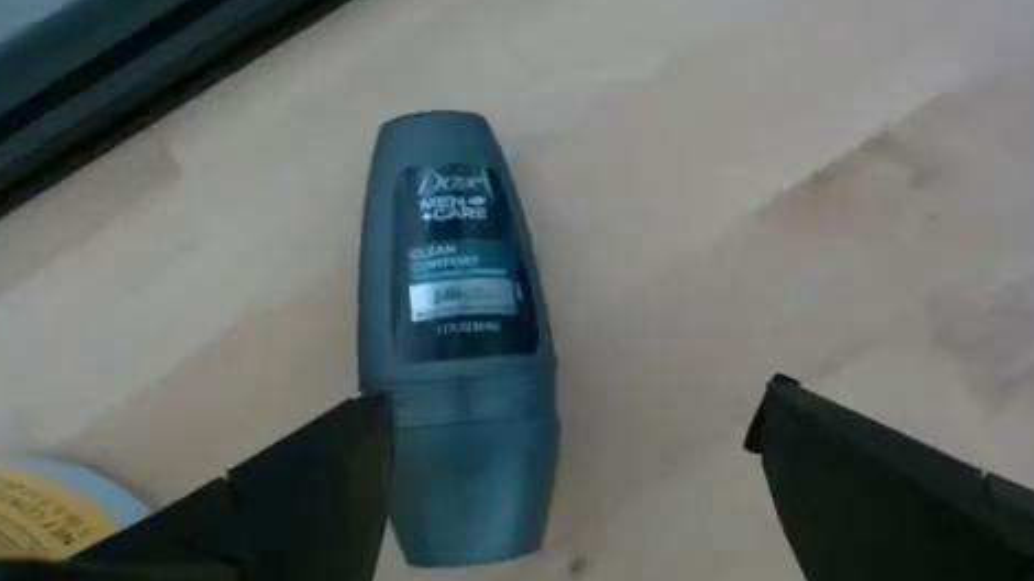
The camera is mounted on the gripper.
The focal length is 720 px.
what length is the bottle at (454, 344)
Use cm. 10.0cm
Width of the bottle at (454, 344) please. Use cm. 4.2cm
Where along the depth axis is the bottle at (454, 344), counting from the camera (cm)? 14.8cm
